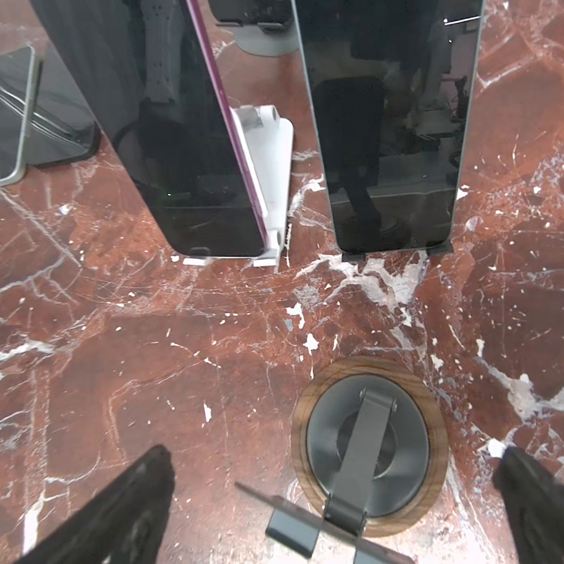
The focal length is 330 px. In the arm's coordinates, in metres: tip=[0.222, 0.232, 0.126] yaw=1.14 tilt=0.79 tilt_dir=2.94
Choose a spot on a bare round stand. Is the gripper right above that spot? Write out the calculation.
Bare round stand: at (373, 450)
Where the gripper would land: (363, 425)
Offset right in the image ~ 0.005 m
Offset up in the image ~ -0.011 m
Image right, in the arm's axes = (cos(yaw), sin(yaw)) = (cos(1.14), sin(1.14)) = (0.418, 0.909)
Image up, in the arm's axes = (-sin(yaw), cos(yaw)) = (-0.909, 0.418)
Move = offset right * image right + offset up * image up = 0.005 * (0.418, 0.909) + (-0.011) * (-0.909, 0.418) = (0.012, 0.000) m
New position = tip + move = (0.222, 0.232) + (0.012, 0.000) = (0.234, 0.232) m
Distance to move = sqrt(0.012**2 + 0.000**2) = 0.012 m
Lined up (within 0.02 m)? 0.012 < 0.02, so yes
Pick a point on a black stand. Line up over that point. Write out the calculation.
Black stand: at (352, 258)
Where the gripper would land: (363, 425)
Offset right in the image ~ -0.006 m
Offset up in the image ~ 0.091 m
Image right, in the arm's axes = (cos(yaw), sin(yaw)) = (cos(1.14), sin(1.14)) = (0.418, 0.909)
Image up, in the arm's axes = (-sin(yaw), cos(yaw)) = (-0.909, 0.418)
Move = offset right * image right + offset up * image up = -0.006 * (0.418, 0.909) + 0.091 * (-0.909, 0.418) = (-0.085, 0.033) m
New position = tip + move = (0.222, 0.232) + (-0.085, 0.033) = (0.137, 0.265) m
Distance to move = sqrt((-0.085)**2 + 0.033**2) = 0.091 m
Lined up before moving (within 0.02 m)? 0.091 >= 0.02, so no
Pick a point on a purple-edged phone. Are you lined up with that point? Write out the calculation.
Purple-edged phone: at (149, 112)
Where the gripper would land: (363, 425)
Offset right in the image ~ -0.092 m
Offset up in the image ~ 0.140 m
Image right, in the arm's axes = (cos(yaw), sin(yaw)) = (cos(1.14), sin(1.14)) = (0.418, 0.909)
Image up, in the arm's axes = (-sin(yaw), cos(yaw)) = (-0.909, 0.418)
Move = offset right * image right + offset up * image up = -0.092 * (0.418, 0.909) + 0.140 * (-0.909, 0.418) = (-0.166, -0.025) m
New position = tip + move = (0.222, 0.232) + (-0.166, -0.025) = (0.056, 0.207) m
Distance to move = sqrt((-0.166)**2 + (-0.025)**2) = 0.168 m
Lined up (within 0.02 m)? 0.168 >= 0.02, so no
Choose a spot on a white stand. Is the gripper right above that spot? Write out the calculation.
White stand: at (275, 156)
Where the gripper would land: (363, 425)
Offset right in the image ~ -0.066 m
Offset up in the image ~ 0.179 m
Image right, in the arm's axes = (cos(yaw), sin(yaw)) = (cos(1.14), sin(1.14)) = (0.418, 0.909)
Image up, in the arm's axes = (-sin(yaw), cos(yaw)) = (-0.909, 0.418)
Move = offset right * image right + offset up * image up = -0.066 * (0.418, 0.909) + 0.179 * (-0.909, 0.418) = (-0.190, 0.015) m
New position = tip + move = (0.222, 0.232) + (-0.190, 0.015) = (0.032, 0.247) m
Distance to move = sqrt((-0.190)**2 + 0.015**2) = 0.191 m
Lined up (within 0.02 m)? 0.191 >= 0.02, so no
